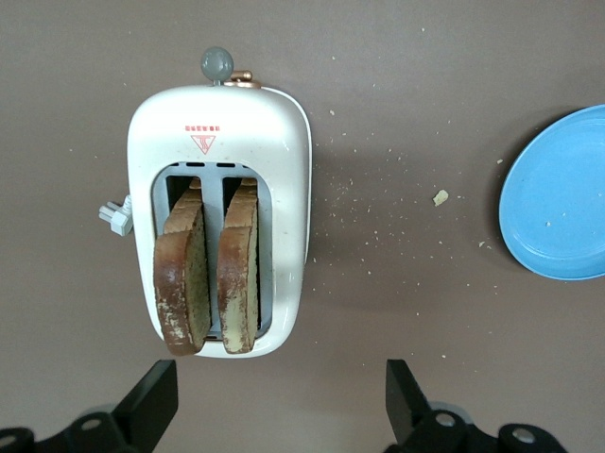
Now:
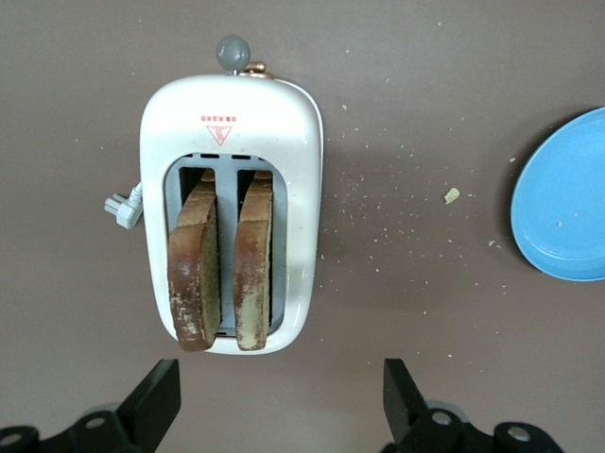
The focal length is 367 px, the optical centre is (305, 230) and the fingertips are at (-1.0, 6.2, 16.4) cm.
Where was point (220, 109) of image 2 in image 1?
[204, 119]
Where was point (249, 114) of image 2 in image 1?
[232, 123]
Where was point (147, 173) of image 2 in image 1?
[135, 182]
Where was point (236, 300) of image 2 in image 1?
[220, 305]
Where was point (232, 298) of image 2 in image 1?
[217, 303]
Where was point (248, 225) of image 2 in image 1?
[231, 231]
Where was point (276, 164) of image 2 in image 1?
[260, 171]
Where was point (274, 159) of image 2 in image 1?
[258, 167]
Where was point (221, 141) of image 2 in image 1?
[206, 149]
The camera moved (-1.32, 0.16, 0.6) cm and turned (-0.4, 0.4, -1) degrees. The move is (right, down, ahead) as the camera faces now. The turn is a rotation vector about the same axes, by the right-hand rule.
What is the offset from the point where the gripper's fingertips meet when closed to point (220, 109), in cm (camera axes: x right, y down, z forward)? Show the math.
In image 1: (204, 119)
Lens distortion: small
With the camera's turn undone = (204, 119) rotated by (0.4, -0.4, 1) degrees = (203, 114)
Shift in x = 203 - 220 = -17 px
Pixels from centre = 203 - 305 = -102 px
Depth = (focal length * move right - pixels from centre * move ahead) / shift = (367 * (-1.32) - (-102) * 0.6) / (-17) = (-484.44 - (-61.2)) / (-17) = -423.24 / (-17) = 24.9 cm
Right of the camera = (x - centre x) * depth / focal length = (220 - 305) * 24.9 / 367 = -5.8 cm
Down from the camera = (y - centre y) * depth / focal length = (109 - 230) * 24.9 / 367 = -8.2 cm
From the fingertips = (right, down, depth) - fingertips = (-5.8, -8.2, 24.9) - (-1.0, 6.2, 16.4) = (-4.8, -14.4, 8.5) cm
Between the fingers? no
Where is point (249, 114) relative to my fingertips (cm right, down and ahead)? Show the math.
In image 1: (232, 123)
Lens distortion: small
With the camera's turn undone = (232, 123) rotated by (0.4, -0.4, 1) degrees = (231, 119)
Shift in x = 231 - 249 = -18 px
Pixels from centre = 231 - 305 = -74 px
Depth = (focal length * move right - pixels from centre * move ahead) / shift = (367 * (-1.32) - (-74) * 0.6) / (-18) = (-484.44 - (-44.4)) / (-18) = -440.04 / (-18) = 24.4 cm
Right of the camera = (x - centre x) * depth / focal length = (249 - 305) * 24.4 / 367 = -3.7 cm
Down from the camera = (y - centre y) * depth / focal length = (114 - 230) * 24.4 / 367 = -7.7 cm
From the fingertips = (right, down, depth) - fingertips = (-3.7, -7.7, 24.4) - (-1.0, 6.2, 16.4) = (-2.7, -13.9, 8.0) cm
Between the fingers? no
